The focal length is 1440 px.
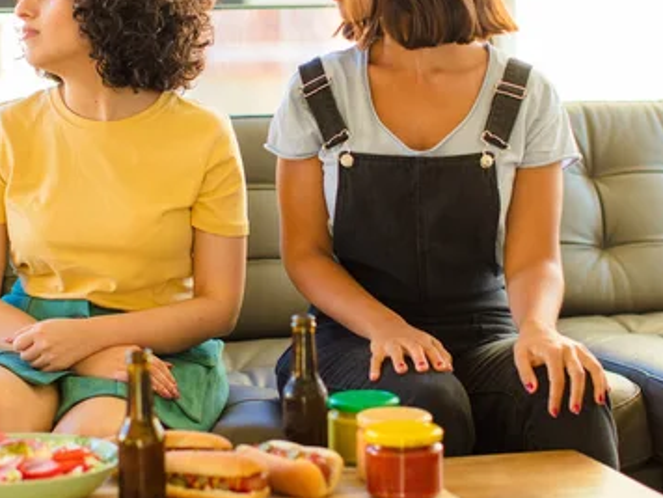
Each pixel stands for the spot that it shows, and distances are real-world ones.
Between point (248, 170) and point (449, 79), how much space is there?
65 centimetres

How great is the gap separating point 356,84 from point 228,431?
619mm

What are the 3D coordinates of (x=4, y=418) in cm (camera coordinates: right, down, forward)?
(-48, 25, 208)

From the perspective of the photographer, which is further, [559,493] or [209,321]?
[209,321]

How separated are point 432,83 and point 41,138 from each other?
2.16 ft

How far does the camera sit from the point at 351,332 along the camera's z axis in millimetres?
2318

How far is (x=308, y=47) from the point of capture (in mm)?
3432

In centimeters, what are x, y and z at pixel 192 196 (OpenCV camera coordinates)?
(-23, -9, 235)

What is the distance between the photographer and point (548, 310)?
7.30 feet

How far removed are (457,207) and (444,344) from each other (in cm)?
22

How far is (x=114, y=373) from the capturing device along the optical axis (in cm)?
217

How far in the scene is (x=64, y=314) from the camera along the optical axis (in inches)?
90.6

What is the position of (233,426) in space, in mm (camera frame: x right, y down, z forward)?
(-151, 273, 2222)

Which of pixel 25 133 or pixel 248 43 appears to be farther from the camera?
pixel 248 43

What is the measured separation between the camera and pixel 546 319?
2190 millimetres

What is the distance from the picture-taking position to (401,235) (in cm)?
232

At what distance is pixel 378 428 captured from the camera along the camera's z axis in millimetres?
1629

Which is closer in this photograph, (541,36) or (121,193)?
(121,193)

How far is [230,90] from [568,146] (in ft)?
3.84

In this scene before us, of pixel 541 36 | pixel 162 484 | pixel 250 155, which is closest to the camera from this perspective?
pixel 162 484

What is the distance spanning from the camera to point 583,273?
305cm

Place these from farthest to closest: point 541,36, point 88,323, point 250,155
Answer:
1. point 541,36
2. point 250,155
3. point 88,323

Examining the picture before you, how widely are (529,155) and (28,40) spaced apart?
0.85 m
